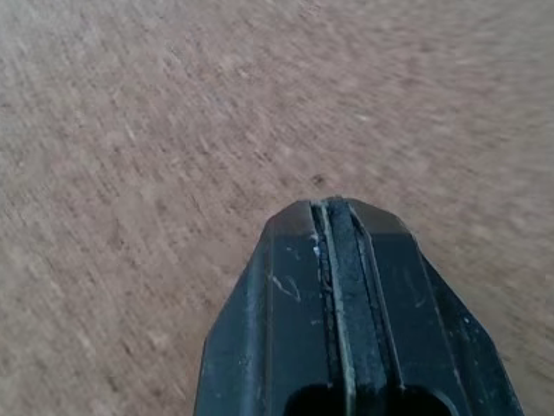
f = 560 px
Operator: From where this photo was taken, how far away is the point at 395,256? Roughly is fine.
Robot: Roughly 3 inches from the viewpoint.
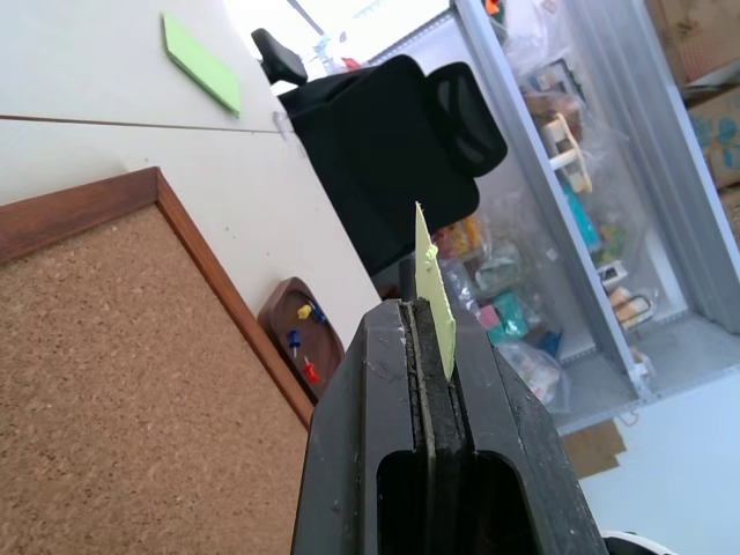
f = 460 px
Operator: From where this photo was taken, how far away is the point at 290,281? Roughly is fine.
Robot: Roughly 15 inches from the viewpoint.
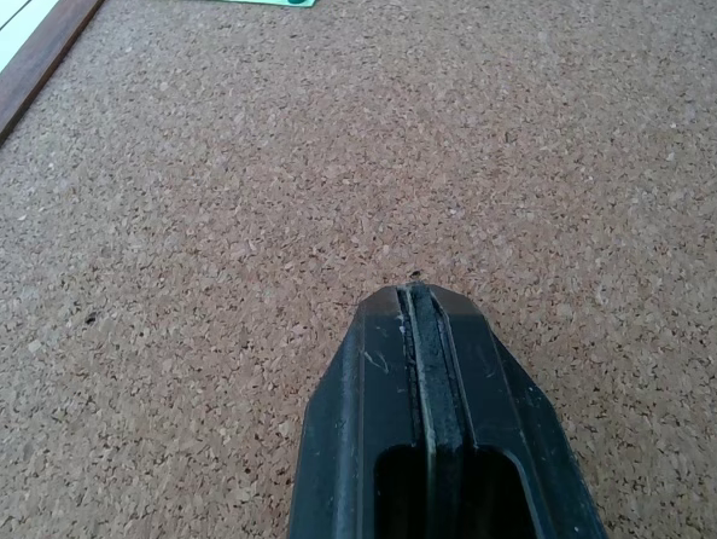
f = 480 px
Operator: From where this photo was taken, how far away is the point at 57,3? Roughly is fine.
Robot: Roughly 8 inches from the viewpoint.
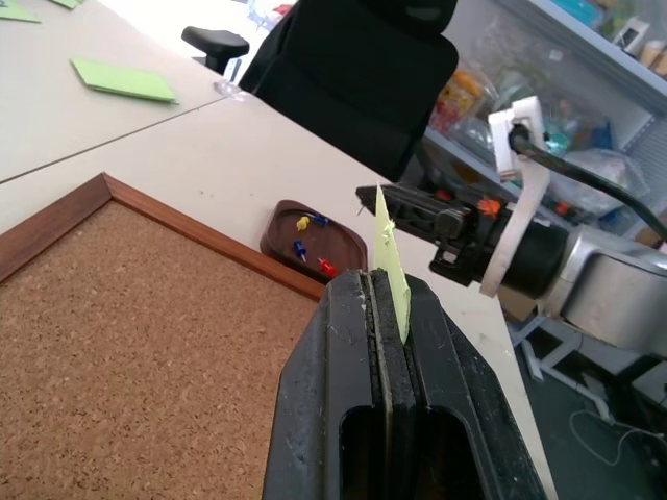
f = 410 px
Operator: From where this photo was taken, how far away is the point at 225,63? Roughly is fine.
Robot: Roughly 37 inches from the viewpoint.
